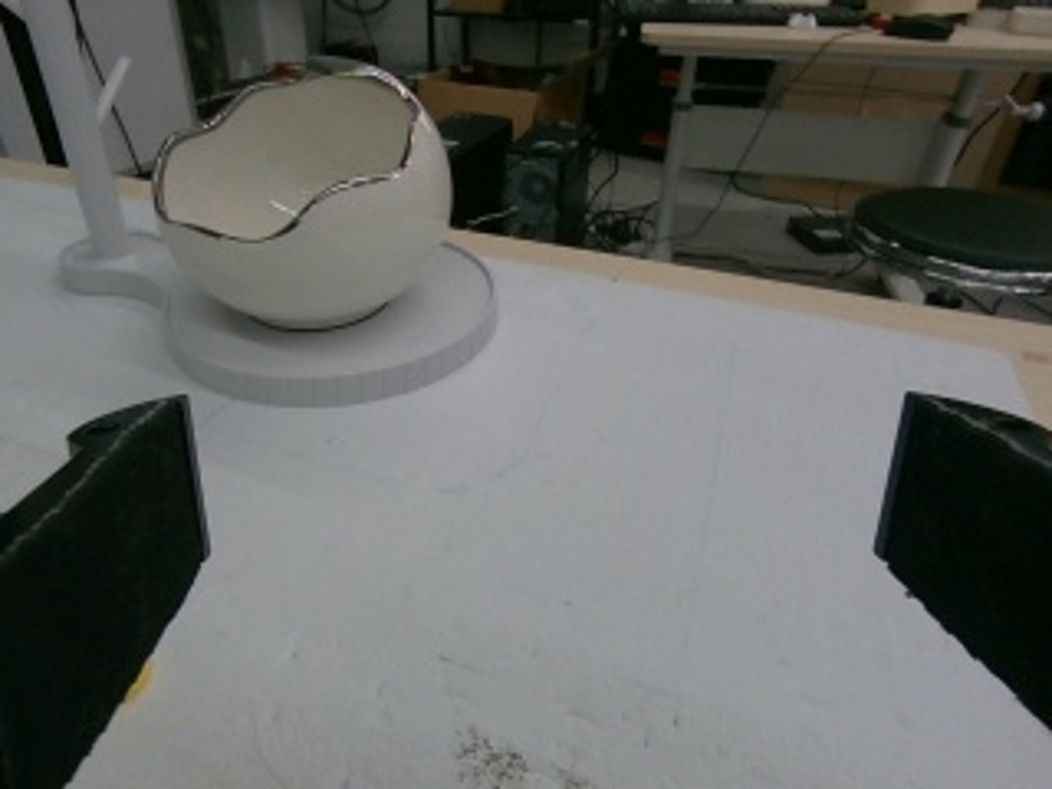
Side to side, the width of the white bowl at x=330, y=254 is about 12.3 centimeters.
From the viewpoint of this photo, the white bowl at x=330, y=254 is 28.7 centimeters away.
